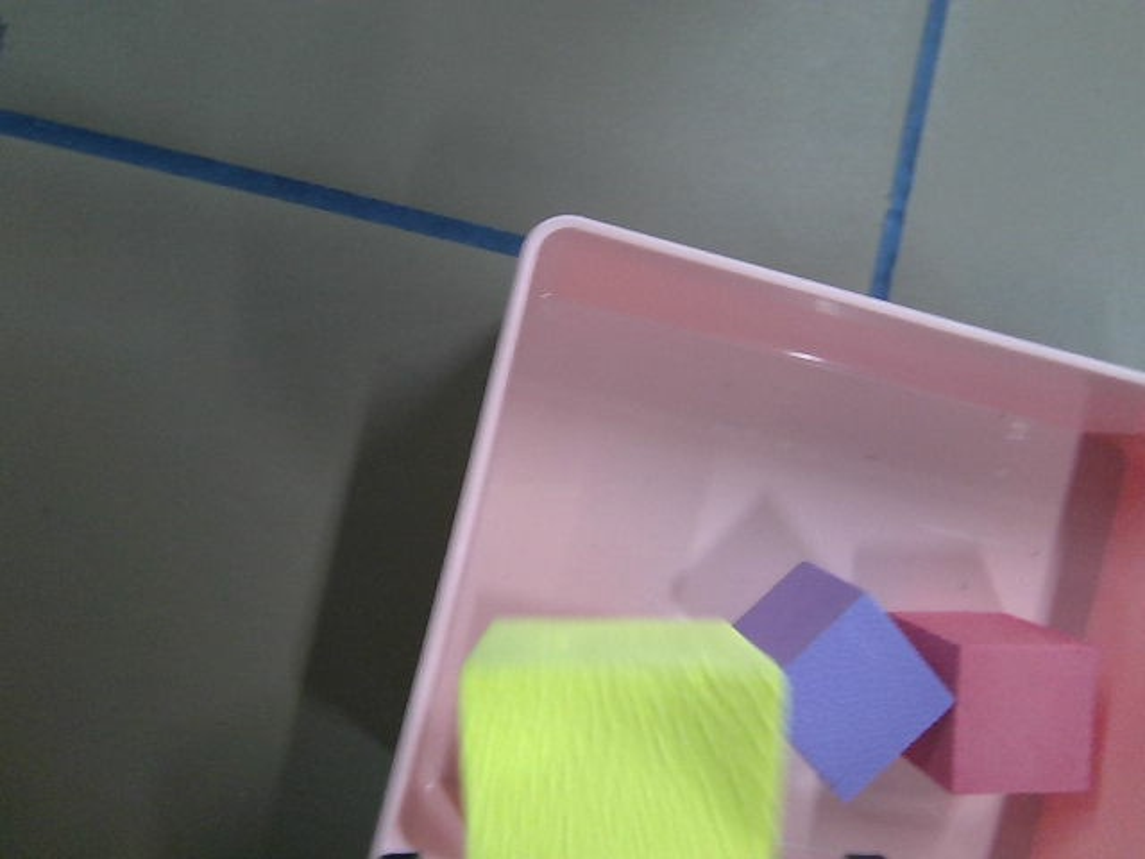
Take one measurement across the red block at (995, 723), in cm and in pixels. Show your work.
Actual size ~ 8.0 cm
Edge pixels: (995, 612), (995, 791)
Size in the image = 791 - 612 = 179 px
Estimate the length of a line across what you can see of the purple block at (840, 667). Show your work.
Actual size ~ 5.3 cm
Edge pixels: (793, 710), (891, 622)
Size in the image = sqrt((891 - 793)**2 + (710 - 622)**2) = 132 px
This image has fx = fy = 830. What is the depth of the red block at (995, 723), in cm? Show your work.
Depth = focal length * actual size / size in the image = 830 * 8.0 / 179 = 37.1 cm
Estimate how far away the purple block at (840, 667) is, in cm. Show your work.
Depth = focal length * actual size / size in the image = 830 * 5.3 / 132 = 33.3 cm
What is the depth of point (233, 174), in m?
0.353
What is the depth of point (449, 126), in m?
0.363
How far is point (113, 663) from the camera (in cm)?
35.4
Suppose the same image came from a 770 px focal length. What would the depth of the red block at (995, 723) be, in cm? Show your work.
Depth = focal length * actual size / size in the image = 770 * 8.0 / 179 = 34.4 cm
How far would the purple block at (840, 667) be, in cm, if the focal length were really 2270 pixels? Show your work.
Depth = focal length * actual size / size in the image = 2270 * 5.3 / 132 = 91.1 cm
